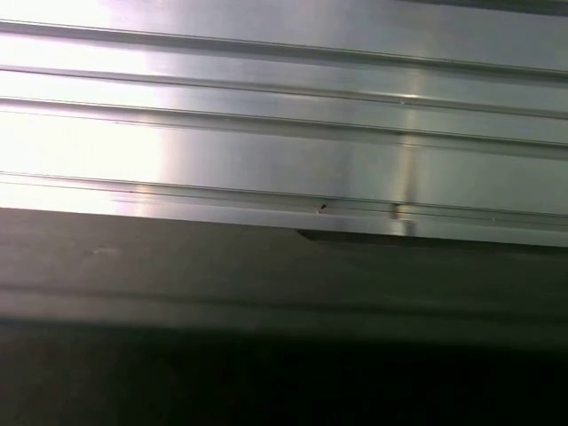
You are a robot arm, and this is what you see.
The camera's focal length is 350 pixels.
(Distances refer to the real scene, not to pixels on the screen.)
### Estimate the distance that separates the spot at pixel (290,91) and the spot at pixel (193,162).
~2.7 inches

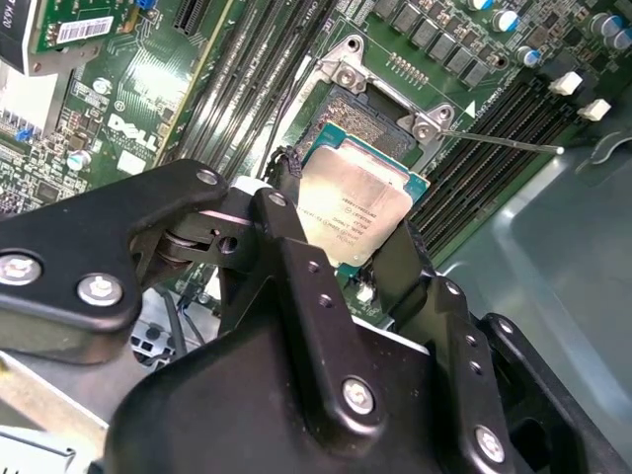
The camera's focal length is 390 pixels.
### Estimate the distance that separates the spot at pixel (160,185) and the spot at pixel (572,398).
~4.6 inches

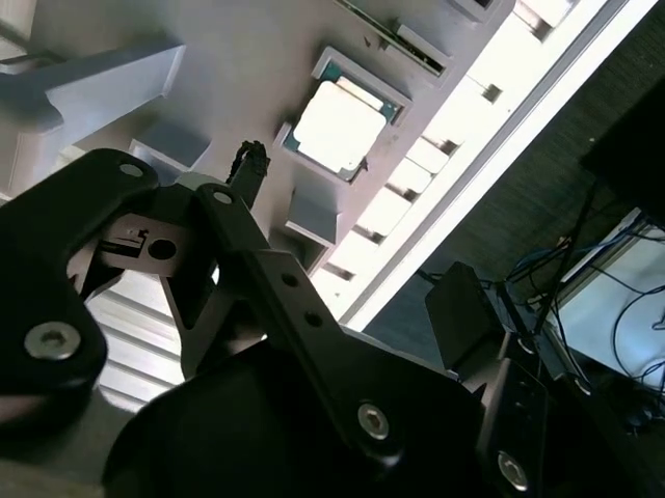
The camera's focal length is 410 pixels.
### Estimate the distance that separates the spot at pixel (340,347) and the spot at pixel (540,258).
~49.1 inches

